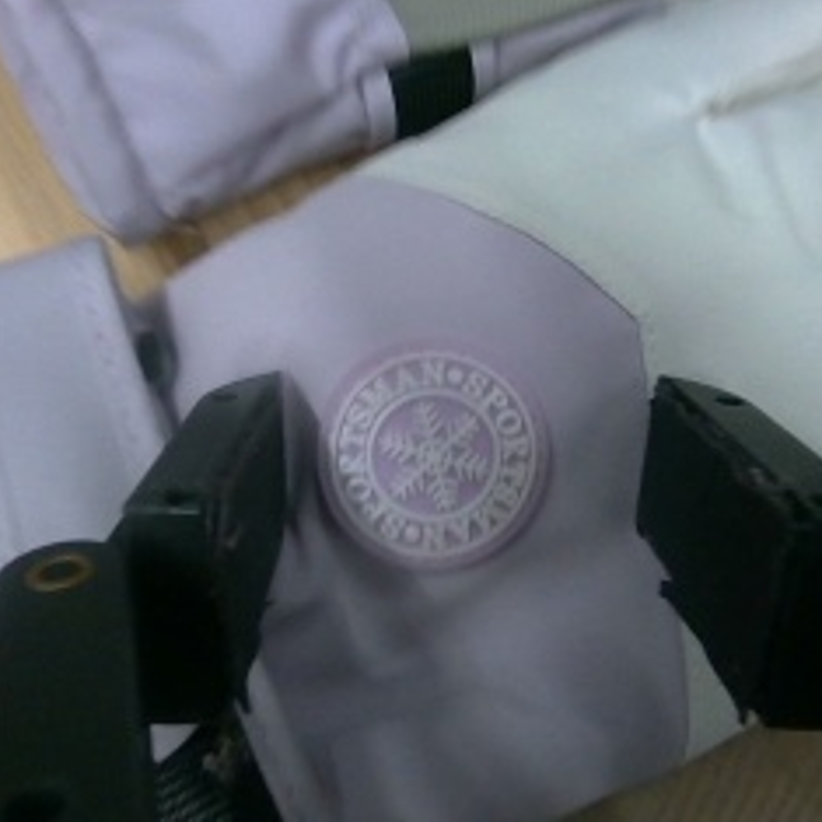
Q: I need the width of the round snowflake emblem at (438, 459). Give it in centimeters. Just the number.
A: 2.6
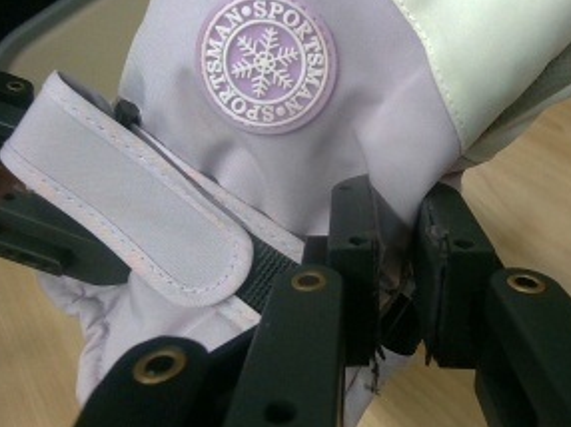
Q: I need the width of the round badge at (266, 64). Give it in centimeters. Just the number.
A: 2.8
